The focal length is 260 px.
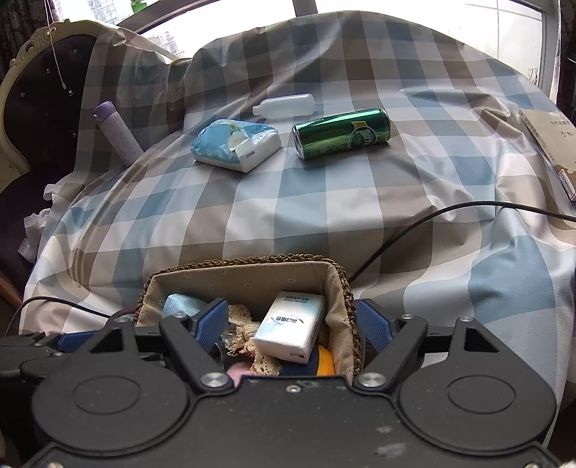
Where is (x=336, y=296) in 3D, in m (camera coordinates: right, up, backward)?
(0.038, -0.055, -0.246)

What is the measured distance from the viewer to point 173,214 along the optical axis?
1.231 feet

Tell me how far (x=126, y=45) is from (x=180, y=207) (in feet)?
1.833

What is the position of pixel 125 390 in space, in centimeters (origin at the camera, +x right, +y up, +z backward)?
(-3.9, -3.5, -4.5)

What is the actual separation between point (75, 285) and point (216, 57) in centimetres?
61.6

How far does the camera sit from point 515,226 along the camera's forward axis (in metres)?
0.158

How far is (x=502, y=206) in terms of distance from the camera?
0.637 feet

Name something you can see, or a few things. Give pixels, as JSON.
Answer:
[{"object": "bright window", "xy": [251, 7]}]

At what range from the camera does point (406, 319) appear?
0.305ft

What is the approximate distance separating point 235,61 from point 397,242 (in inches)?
23.20

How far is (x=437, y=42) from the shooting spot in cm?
48.3

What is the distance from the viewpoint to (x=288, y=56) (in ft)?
1.807

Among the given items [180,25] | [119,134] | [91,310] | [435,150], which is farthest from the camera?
[180,25]

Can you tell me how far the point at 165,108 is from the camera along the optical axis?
59.1cm

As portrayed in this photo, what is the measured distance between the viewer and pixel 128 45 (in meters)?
0.483

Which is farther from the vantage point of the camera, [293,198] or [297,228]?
[293,198]

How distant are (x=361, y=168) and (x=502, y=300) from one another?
0.261m

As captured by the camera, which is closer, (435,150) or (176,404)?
(176,404)
